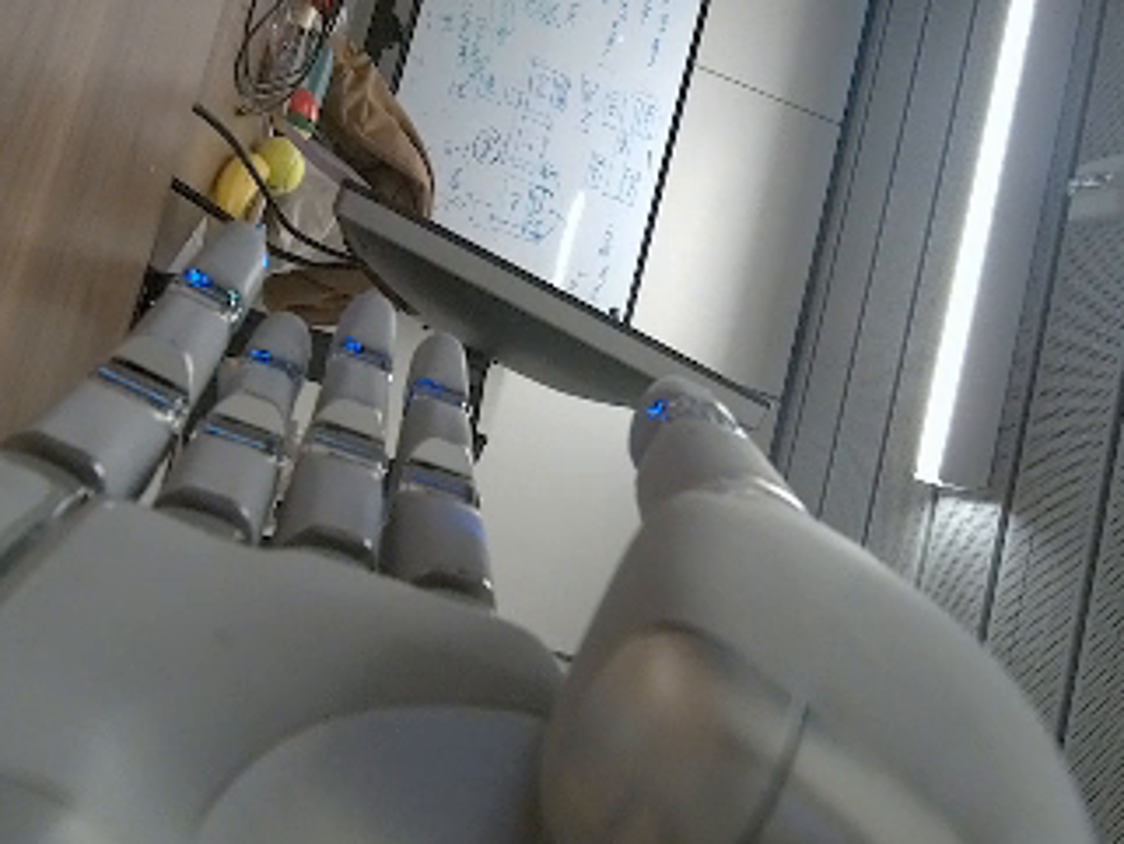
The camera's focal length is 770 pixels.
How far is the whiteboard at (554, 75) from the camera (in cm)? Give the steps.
True size ≈ 75.2 cm
Edges: (410, 38), (681, 108)
Size in pixels = √((681 − 410)² + (108 − 38)²) = 280 px
Depth = focal length × true size ÷ size in pixels = 770 × 75.2 ÷ 280 = 206.8 cm
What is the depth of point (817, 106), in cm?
258.2
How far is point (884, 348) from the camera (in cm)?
211.4
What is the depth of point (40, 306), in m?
0.321
